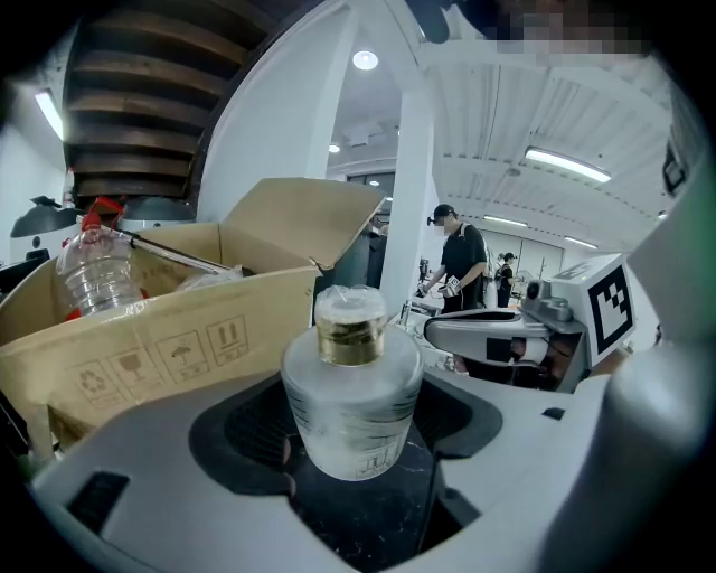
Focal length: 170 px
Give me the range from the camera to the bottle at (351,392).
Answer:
6.2 cm
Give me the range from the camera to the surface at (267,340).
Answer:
24.6 cm
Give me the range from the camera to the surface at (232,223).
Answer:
49.2 cm
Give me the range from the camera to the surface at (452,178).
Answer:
290.6 cm
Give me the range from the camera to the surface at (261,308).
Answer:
21.5 cm
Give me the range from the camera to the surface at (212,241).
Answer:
51.6 cm
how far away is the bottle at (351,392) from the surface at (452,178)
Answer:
416.4 cm
